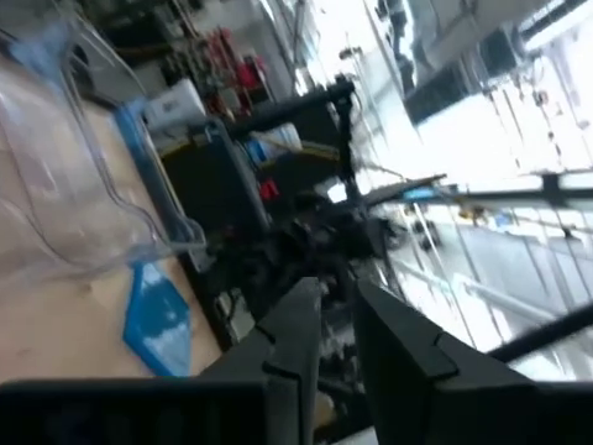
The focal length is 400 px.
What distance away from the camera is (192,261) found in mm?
644

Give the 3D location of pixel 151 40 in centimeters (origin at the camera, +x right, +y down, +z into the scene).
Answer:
(-123.4, -155.0, 341.5)

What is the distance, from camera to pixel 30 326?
0.269 m

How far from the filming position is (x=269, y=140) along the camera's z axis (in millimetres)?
1421

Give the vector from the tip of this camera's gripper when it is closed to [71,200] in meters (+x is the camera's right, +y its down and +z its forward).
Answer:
(-0.224, -0.041, 0.269)

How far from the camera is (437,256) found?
449.0 centimetres

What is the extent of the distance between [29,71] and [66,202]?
14.0 cm

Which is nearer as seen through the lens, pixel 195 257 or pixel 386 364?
pixel 386 364

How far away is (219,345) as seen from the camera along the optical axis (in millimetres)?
634

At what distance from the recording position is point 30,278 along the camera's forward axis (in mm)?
287

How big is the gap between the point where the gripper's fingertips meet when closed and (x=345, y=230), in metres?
0.475

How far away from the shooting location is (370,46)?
4405 mm

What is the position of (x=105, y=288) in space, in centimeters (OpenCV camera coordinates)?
(-18.3, 6.3, 38.3)

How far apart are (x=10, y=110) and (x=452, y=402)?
0.419 meters

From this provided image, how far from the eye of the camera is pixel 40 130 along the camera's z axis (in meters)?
0.380

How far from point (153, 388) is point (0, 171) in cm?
34.8

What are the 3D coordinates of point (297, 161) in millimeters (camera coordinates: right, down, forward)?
(3, -230, 1512)

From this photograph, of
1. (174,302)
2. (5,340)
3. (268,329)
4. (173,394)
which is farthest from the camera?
(174,302)

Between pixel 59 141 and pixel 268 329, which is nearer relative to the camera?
pixel 268 329

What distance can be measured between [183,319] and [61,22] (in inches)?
14.32

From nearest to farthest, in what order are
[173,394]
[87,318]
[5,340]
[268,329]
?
[173,394]
[268,329]
[5,340]
[87,318]

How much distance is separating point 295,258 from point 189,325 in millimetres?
176

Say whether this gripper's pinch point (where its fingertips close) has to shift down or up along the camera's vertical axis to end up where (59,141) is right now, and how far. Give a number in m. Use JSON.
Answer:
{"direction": "up", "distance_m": 0.102}

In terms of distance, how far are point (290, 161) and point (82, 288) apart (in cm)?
120.8

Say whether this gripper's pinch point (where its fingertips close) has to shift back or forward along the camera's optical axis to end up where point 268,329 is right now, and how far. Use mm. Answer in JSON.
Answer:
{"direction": "back", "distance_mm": 35}

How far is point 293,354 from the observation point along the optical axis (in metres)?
0.065

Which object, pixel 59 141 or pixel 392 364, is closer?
pixel 392 364
